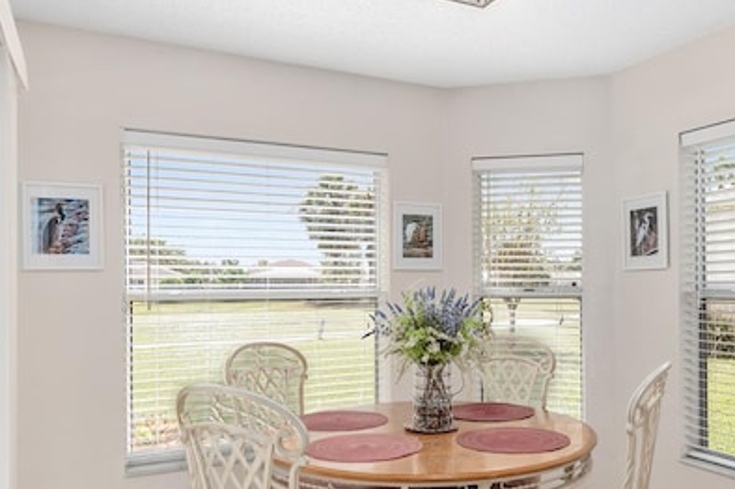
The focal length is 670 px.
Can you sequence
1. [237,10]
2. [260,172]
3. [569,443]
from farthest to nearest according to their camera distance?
1. [260,172]
2. [237,10]
3. [569,443]

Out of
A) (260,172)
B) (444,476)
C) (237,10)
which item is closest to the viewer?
(444,476)

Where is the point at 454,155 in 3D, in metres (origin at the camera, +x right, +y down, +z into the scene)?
(0.53, -0.53, 4.01)

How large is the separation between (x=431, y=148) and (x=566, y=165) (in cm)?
80

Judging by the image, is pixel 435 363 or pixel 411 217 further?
pixel 411 217

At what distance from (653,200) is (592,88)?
0.80 m

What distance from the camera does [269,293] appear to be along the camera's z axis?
3620mm

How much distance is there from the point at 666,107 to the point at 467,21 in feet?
3.81

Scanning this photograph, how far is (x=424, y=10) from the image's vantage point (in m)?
2.96

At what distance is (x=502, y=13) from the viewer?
9.74ft

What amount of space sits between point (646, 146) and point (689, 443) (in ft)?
5.14

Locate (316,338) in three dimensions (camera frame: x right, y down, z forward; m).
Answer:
(-0.28, 0.53, 3.73)

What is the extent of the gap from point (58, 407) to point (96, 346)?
31cm

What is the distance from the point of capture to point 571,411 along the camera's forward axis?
373 centimetres

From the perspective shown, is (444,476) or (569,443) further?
(569,443)

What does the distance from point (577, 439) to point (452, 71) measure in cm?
224

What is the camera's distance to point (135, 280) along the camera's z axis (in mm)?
3378

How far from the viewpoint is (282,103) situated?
145 inches

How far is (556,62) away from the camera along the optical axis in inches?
139

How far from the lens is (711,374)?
3.11 meters

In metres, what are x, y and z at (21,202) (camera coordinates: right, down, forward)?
(-1.50, -0.18, 3.16)

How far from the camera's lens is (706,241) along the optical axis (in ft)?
10.4

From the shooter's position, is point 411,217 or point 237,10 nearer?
point 237,10
